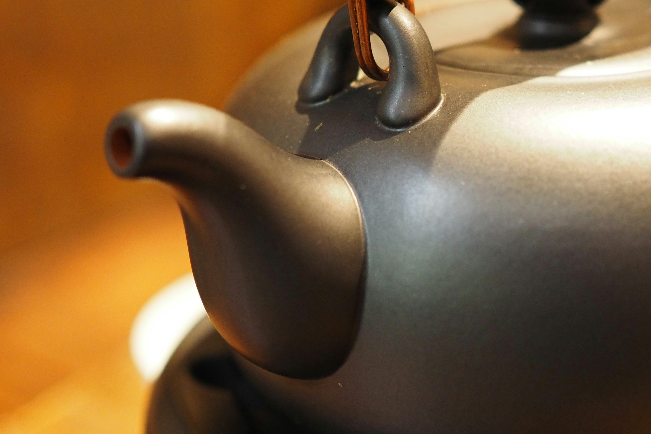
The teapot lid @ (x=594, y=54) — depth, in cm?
Around 33.2 cm.
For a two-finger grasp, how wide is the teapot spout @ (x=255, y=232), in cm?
3.6 cm wide.
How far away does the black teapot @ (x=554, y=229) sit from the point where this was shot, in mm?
291 mm.
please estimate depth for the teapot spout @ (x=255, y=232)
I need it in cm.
Around 29.0 cm.
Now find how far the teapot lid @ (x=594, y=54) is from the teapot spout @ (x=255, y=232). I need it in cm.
Close to 9.2 cm.
